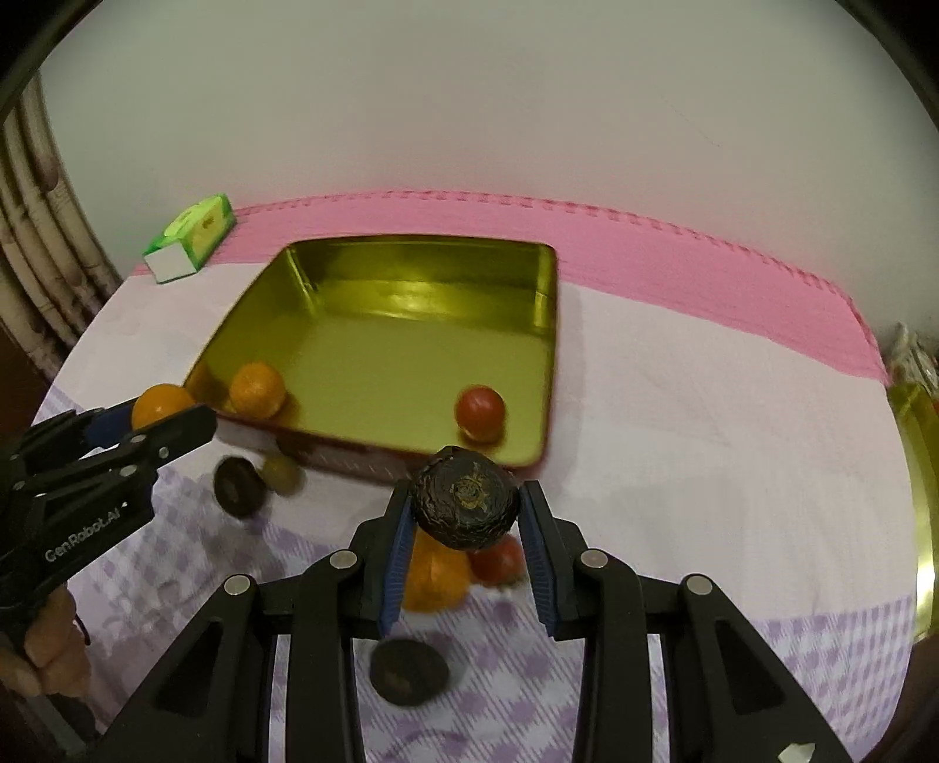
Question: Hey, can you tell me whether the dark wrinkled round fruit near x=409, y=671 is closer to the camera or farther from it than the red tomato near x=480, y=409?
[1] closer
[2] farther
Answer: [1] closer

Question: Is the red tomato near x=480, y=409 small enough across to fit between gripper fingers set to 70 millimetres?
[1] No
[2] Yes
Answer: [2] Yes

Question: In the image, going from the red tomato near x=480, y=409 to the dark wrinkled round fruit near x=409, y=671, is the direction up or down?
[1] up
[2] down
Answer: [2] down

